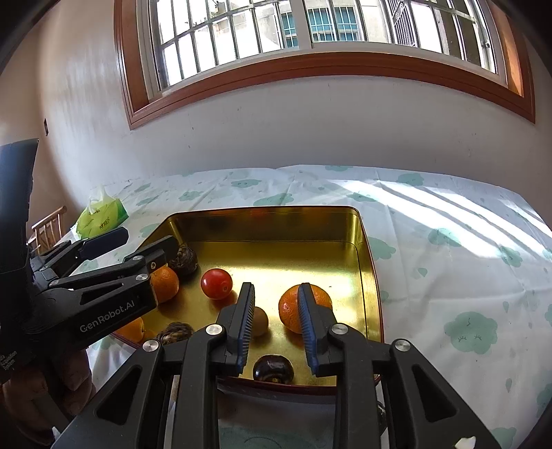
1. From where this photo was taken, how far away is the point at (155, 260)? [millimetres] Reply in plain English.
The depth of the point at (155, 260) is 128 mm.
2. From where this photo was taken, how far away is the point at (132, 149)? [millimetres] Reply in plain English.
The depth of the point at (132, 149) is 769 mm.
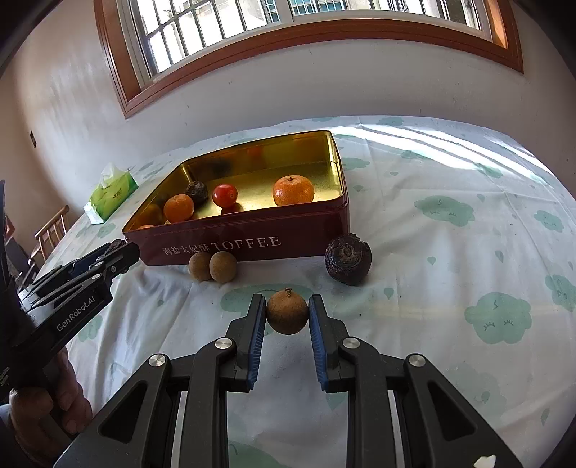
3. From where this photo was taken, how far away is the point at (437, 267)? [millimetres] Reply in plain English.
The depth of the point at (437, 267) is 143 mm.
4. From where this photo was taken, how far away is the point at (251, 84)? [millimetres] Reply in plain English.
The depth of the point at (251, 84) is 541 mm.
